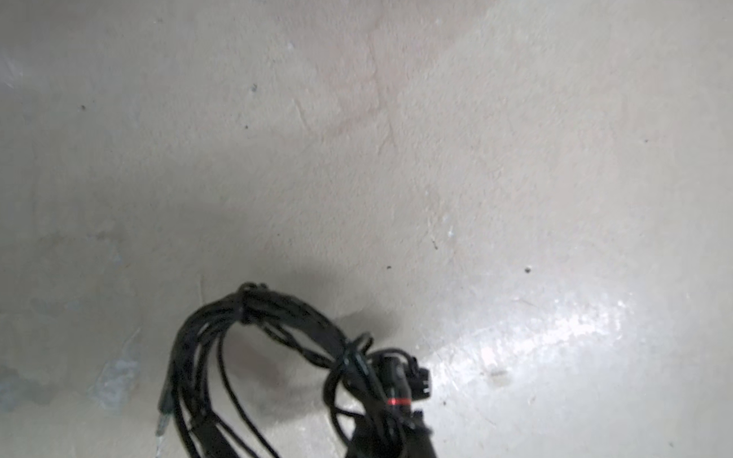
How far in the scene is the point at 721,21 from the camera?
12.1 centimetres

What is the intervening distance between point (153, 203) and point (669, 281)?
7.07 inches

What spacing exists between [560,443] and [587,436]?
0.035 ft

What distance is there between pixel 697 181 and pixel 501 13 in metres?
0.089

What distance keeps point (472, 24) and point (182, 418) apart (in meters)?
0.138

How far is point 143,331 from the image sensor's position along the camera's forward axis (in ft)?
0.427

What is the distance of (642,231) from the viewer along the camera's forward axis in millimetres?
128

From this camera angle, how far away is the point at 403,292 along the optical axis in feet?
0.426

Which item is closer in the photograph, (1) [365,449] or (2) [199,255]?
(1) [365,449]

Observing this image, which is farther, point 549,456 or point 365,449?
point 549,456

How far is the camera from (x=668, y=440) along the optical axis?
136 mm

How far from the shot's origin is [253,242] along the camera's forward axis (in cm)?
12.8

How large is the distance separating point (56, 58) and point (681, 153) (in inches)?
8.13

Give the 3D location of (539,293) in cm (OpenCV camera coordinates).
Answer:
(6.1, 2.1, 13.0)

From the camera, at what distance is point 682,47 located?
12.2cm

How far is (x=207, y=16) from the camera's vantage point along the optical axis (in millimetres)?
121

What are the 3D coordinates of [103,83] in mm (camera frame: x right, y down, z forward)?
(-80, -42, 123)

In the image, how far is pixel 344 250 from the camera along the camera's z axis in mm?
128

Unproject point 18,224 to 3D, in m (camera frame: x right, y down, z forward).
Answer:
(-0.108, -0.001, 0.127)

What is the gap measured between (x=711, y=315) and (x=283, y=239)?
157 mm
